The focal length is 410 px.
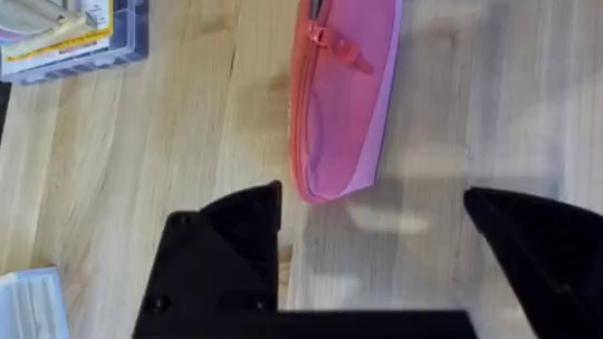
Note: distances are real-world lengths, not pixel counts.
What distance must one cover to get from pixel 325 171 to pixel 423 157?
0.320 ft

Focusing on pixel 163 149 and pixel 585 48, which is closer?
pixel 585 48

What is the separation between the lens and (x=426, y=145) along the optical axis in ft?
1.168

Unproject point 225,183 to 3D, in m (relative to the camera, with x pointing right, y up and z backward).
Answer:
(-0.077, -0.014, -0.406)

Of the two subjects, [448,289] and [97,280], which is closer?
[448,289]

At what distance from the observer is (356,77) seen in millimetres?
319

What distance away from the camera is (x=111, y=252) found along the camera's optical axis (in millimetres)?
435

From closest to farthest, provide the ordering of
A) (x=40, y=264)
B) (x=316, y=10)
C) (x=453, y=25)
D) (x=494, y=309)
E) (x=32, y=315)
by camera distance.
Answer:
(x=316, y=10), (x=494, y=309), (x=453, y=25), (x=32, y=315), (x=40, y=264)

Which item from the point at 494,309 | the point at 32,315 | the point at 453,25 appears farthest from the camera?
the point at 32,315

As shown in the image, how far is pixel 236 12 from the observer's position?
0.427 meters

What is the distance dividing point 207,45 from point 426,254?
0.993 ft

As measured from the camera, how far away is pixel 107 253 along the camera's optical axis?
43.6 cm

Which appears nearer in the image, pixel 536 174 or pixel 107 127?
pixel 536 174

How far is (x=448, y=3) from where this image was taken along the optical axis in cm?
36.7

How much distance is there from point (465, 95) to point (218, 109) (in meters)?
0.235

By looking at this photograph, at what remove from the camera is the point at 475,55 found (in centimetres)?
35.5

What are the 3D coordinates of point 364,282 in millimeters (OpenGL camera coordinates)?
(54, -98, -355)

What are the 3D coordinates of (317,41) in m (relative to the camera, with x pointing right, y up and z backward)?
(0.011, 0.090, -0.288)

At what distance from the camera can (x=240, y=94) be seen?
413 millimetres

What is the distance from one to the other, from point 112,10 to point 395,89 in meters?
0.311

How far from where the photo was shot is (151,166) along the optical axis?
17.07 inches

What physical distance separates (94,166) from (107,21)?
0.161 metres
